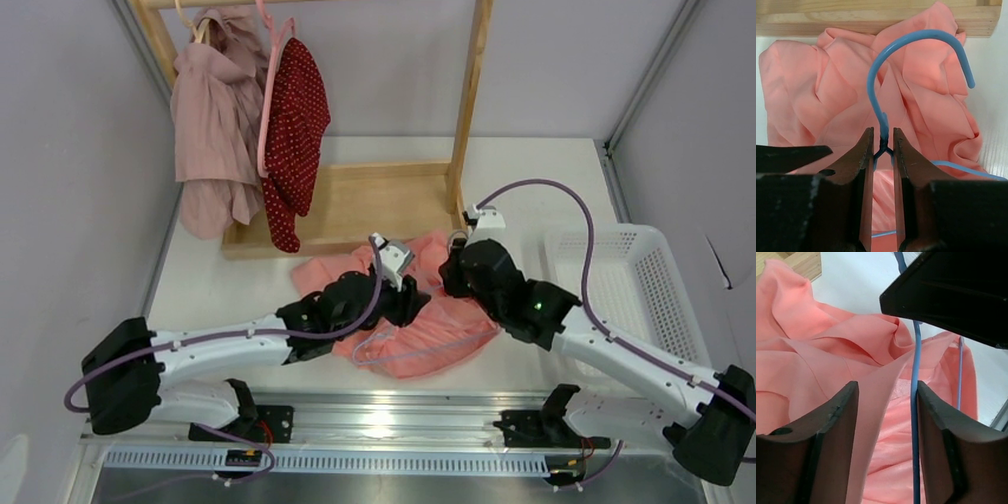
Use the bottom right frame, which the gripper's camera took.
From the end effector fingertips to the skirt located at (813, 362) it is 13 cm.
